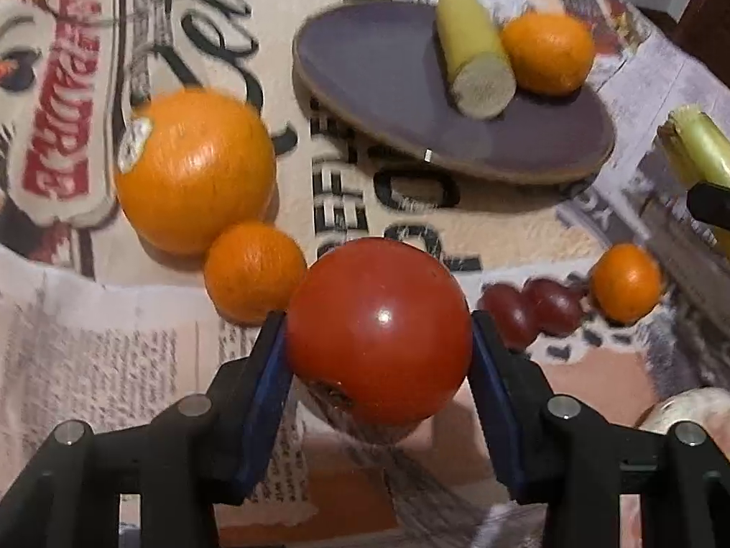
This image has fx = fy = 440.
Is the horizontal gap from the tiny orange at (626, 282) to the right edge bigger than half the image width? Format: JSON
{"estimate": "no"}
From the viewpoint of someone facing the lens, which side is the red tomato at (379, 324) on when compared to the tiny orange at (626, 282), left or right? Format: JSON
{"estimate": "right"}
